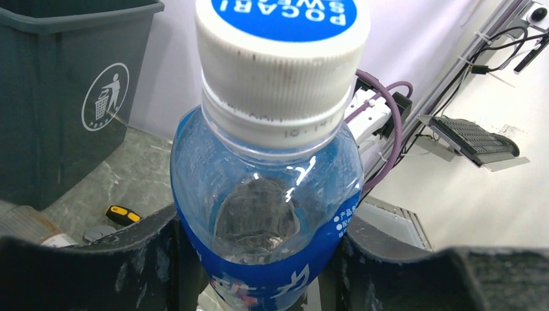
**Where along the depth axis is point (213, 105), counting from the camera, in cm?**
7.2 cm

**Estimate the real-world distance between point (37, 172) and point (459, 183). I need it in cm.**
116.7 cm

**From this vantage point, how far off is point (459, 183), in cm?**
98.2 cm

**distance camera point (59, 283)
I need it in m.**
0.034 m

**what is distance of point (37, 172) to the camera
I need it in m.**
0.421 m

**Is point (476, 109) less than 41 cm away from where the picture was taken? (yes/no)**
No

